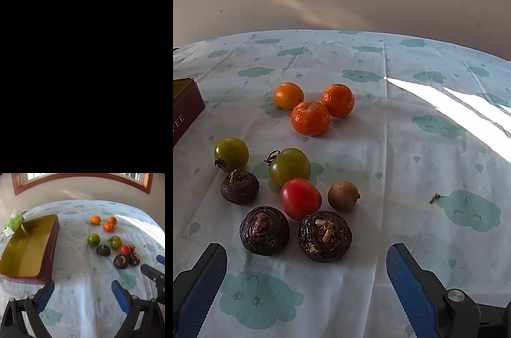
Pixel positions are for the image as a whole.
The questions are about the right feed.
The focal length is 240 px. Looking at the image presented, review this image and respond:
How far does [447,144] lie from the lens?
0.265m

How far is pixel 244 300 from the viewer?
0.149m

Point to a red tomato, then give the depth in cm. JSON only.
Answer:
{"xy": [301, 197], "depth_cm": 18.1}

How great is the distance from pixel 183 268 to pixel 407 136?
0.264 m

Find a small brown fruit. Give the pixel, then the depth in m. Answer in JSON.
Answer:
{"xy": [342, 194], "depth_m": 0.191}

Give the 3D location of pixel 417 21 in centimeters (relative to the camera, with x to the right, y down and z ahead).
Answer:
(25.5, -46.3, 64.2)

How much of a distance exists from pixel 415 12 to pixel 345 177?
67.8 cm

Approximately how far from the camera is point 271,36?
53.3 centimetres

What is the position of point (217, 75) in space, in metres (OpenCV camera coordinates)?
(-0.231, -0.184, 0.395)

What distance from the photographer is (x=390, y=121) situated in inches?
11.37

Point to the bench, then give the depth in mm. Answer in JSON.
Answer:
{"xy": [485, 268], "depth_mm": 167}

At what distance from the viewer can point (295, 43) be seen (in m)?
0.487

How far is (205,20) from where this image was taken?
0.726 m

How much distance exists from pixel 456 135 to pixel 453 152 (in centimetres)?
3.6

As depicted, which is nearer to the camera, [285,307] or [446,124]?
[285,307]

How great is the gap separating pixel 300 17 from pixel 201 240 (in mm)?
783

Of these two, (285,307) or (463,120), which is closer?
(285,307)

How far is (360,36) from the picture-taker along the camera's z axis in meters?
0.514

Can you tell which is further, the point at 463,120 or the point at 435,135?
the point at 463,120

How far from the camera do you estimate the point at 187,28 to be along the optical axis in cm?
75.2
